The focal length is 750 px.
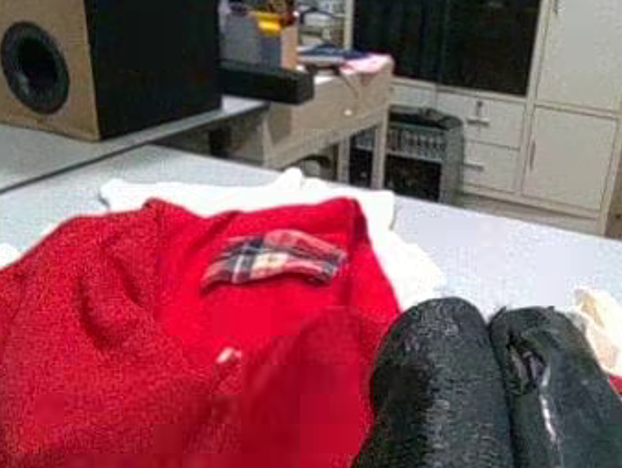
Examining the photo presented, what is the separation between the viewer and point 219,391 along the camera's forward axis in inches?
14.04

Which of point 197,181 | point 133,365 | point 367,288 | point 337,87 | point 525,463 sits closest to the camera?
point 525,463

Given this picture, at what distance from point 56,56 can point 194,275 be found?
0.556 meters

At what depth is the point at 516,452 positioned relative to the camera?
0.065 m

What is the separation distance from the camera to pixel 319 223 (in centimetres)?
57.9

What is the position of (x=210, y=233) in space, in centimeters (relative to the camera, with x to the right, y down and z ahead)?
(-7.0, 0.0, 54.5)

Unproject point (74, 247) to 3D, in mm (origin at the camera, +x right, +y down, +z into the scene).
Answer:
(-153, 10, 514)

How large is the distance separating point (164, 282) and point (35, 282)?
0.077 m

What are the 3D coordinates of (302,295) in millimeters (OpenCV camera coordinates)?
(-5, 38, 455)

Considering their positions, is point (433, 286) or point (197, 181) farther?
point (197, 181)

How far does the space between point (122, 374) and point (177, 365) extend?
27mm

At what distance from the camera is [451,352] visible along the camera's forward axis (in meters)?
0.074

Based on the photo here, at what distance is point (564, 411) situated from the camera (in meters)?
0.066

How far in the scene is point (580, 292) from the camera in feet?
1.915

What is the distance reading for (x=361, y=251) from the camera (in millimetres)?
590

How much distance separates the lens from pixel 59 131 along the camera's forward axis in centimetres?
97.2

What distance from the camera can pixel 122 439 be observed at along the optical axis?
337 mm

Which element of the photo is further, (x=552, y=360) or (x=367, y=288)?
(x=367, y=288)

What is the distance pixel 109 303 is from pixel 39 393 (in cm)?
7.6

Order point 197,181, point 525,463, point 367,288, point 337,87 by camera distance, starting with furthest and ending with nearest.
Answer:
point 337,87
point 197,181
point 367,288
point 525,463

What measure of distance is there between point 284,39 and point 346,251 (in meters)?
0.831

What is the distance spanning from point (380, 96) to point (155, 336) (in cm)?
119.9

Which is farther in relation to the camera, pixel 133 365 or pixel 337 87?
pixel 337 87
